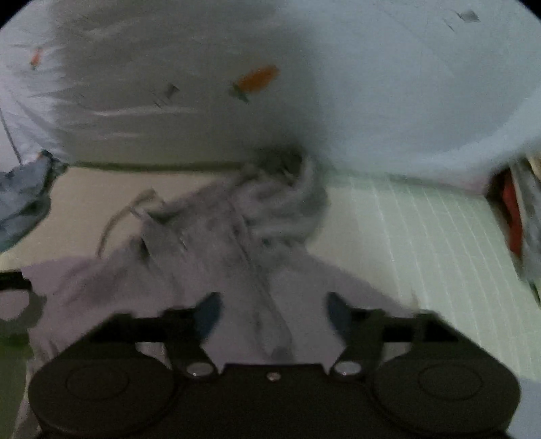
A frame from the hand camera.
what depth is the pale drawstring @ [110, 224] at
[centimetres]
About 35 centimetres from the camera.

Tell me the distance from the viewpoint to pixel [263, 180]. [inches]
The depth is 15 inches.

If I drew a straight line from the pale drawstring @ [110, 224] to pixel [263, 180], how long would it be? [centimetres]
Straight line: 26 centimetres.

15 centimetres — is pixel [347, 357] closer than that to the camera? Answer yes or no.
Yes.

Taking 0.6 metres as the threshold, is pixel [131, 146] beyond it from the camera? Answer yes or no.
No.

